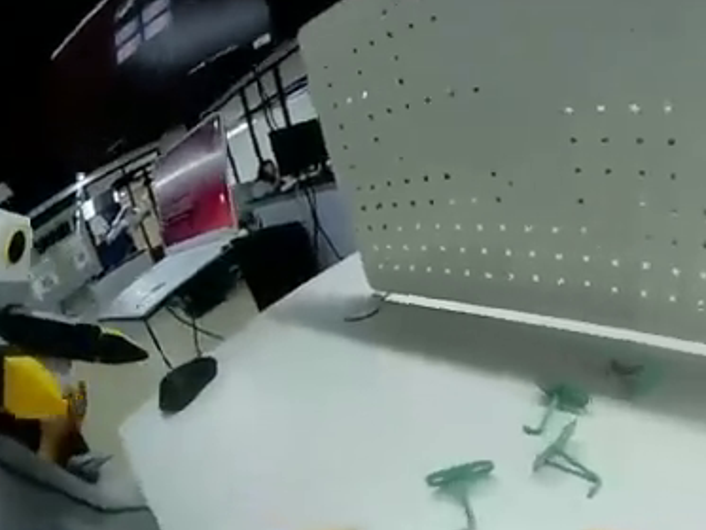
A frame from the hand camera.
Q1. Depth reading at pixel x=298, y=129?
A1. Approximately 117.8 in.

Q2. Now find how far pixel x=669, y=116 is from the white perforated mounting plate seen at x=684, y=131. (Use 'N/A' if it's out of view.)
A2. Approximately 0.6 in.

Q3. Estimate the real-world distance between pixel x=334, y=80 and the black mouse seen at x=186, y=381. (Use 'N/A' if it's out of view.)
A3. Approximately 15.7 in.

